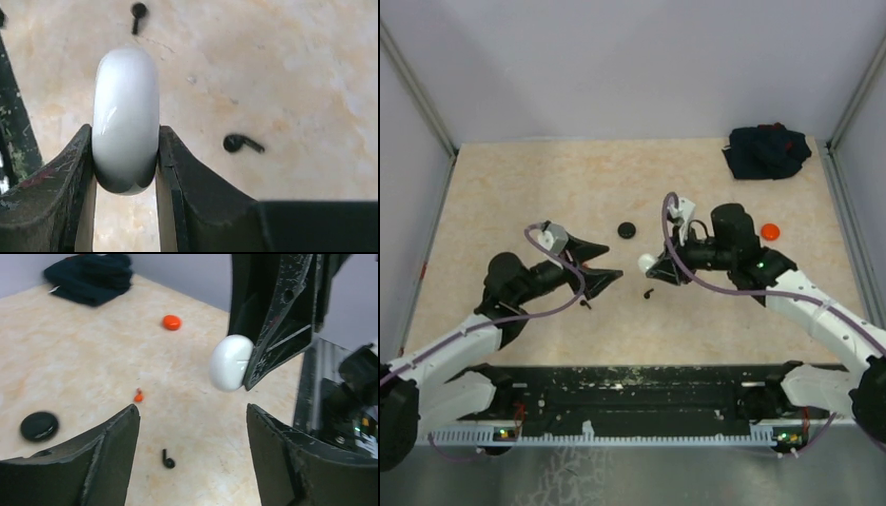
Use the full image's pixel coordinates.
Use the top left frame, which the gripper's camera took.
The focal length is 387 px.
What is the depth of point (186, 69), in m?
0.353
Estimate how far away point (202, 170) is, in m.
0.099
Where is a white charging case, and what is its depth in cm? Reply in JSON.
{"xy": [126, 102], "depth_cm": 10.9}
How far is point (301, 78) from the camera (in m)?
0.318
